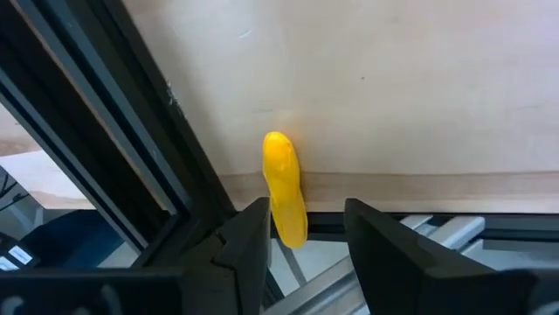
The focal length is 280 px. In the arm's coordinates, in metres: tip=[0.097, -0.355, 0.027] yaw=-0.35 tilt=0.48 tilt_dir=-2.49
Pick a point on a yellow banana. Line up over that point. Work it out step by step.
Yellow banana: pixel (286, 189)
Going straight down, the gripper lands at: (317, 174)
Error right in the picture ≈ -0.012 m
Error up in the picture ≈ -0.003 m
Picture right, in the arm's axes = (cos(yaw), sin(yaw)) = (cos(-0.35), sin(-0.35)) = (0.939, -0.343)
Picture up, in the arm's axes = (-sin(yaw), cos(yaw)) = (0.343, 0.939)
Move = error right × picture right + error up × picture up = -0.012 × (0.939, -0.343) + (-0.003) × (0.343, 0.939) = (-0.012, 0.001) m
Goal = tip + move = (0.097, -0.355) + (-0.012, 0.001) = (0.085, -0.354) m
Length of the move = √((-0.012)² + 0.001²) = 0.012 m
Lined up before the move (within 0.02 m)? 0.012 < 0.02, so yes
